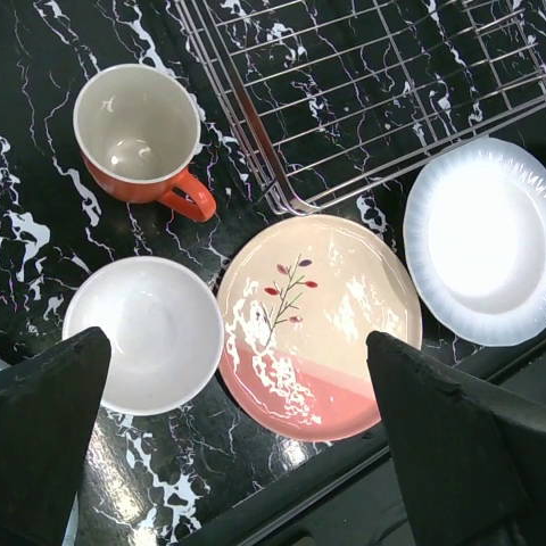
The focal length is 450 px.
(1) Are the jaws located right of the white bowl at 156,312 in this frame?
a) Yes b) No
Solution: a
(2) Select up or down. In the frame, which way is the orange mug from the white bowl at 156,312?
a) up b) down
Solution: a
(3) Does the distance from the fingertips to the pink-and-cream plate at 315,283, in a straight line, come to more than 200 mm?
a) Yes b) No
Solution: a
(4) Is the gripper situated to the left of the rack at 342,93?
a) No b) Yes
Solution: b
